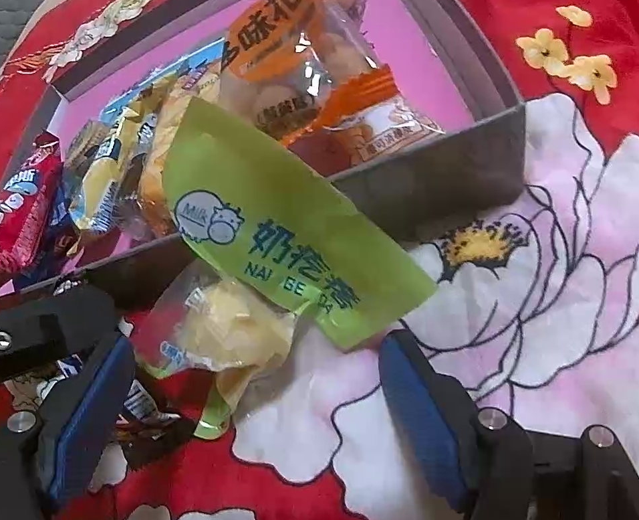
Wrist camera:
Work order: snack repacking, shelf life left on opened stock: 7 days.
**Question:** What's the range from the camera to the green milk-snack packet at 291,240?
**Answer:** 4.5 inches

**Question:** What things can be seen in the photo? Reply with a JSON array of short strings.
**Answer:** ["open box with a pink inside", "wrapped snacks", "green and clear snack packet", "red floral cloth", "black and blue gripper jaws"]

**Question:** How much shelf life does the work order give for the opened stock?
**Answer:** The work order gives 7 days of shelf life for the opened stock.

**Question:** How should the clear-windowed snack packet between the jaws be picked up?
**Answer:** Grip it gently so the wrapper doesn't tear and the food inside isn't crushed.

**Question:** Please tell me the depth of the spot at 151,181 as seen from the camera.
**Answer:** 5.7 inches

**Question:** Using depth, how far is the spot at 432,302 from the green milk-snack packet at 291,240?
**Answer:** 1.8 inches

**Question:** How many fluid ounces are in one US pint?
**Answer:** 16 fluid ounces

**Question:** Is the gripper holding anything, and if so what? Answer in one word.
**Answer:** Nothing

**Question:** Can you tell how far the spot at 432,302 is from the camera?
**Answer:** 4.6 inches

